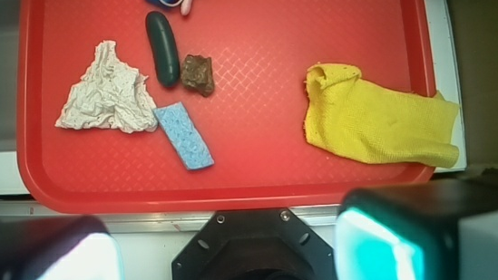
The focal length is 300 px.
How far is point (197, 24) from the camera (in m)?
0.297
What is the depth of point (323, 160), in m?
0.288
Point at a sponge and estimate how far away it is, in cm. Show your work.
Location: (183, 136)
Edge pixels: (166, 106), (202, 169)
Apparent size = sqrt((202 - 166)^2 + (169 - 106)^2) = 73 px
True size: about 6.7 cm
Distance from the camera = focal length * true size / apparent size = 300 * 6.7 / 73 = 27.5 cm
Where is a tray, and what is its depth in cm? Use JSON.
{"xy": [317, 178], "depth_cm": 28.7}
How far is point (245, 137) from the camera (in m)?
0.289
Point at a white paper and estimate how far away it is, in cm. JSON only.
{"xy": [110, 93], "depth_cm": 27.5}
